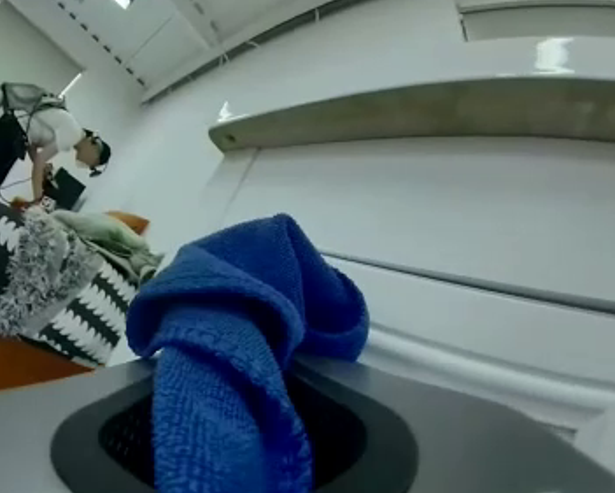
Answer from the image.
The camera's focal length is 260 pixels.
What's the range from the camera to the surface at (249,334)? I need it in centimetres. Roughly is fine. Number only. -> 7
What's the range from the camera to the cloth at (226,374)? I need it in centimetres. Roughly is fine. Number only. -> 6
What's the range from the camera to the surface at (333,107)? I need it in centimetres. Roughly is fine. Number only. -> 17
